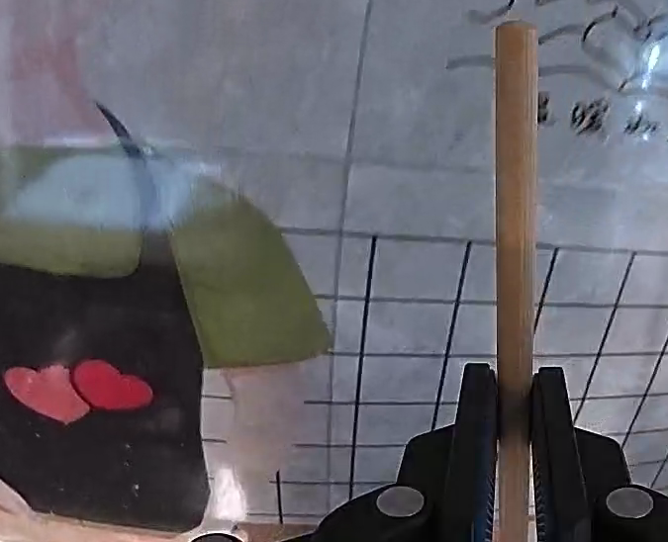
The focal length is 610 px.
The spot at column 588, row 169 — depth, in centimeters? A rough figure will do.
24
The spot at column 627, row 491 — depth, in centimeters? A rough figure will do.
8
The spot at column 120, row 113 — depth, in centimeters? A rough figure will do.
22
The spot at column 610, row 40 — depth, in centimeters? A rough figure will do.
21
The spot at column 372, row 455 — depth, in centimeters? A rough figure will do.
32
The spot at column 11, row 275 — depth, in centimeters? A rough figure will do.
26
